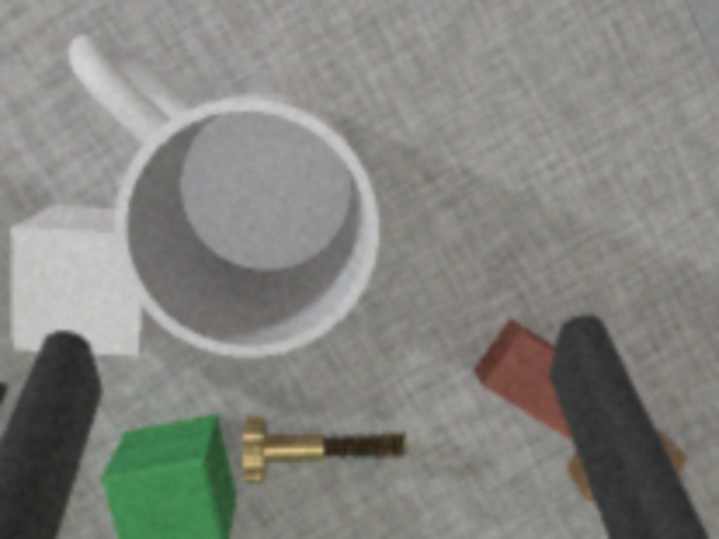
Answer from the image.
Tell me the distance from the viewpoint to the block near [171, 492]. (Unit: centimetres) 24.9 centimeters.
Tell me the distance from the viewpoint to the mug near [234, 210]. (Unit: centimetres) 25.7 centimeters.
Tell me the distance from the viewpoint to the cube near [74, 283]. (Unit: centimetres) 22.4 centimeters.
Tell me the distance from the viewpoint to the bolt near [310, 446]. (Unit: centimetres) 27.0 centimeters.
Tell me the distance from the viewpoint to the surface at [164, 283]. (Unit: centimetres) 20.0 centimeters.
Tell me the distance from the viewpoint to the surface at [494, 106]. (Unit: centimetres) 25.8 centimeters.
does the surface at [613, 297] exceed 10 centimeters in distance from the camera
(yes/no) Yes.
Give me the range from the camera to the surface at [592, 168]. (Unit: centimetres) 26.6 centimeters.
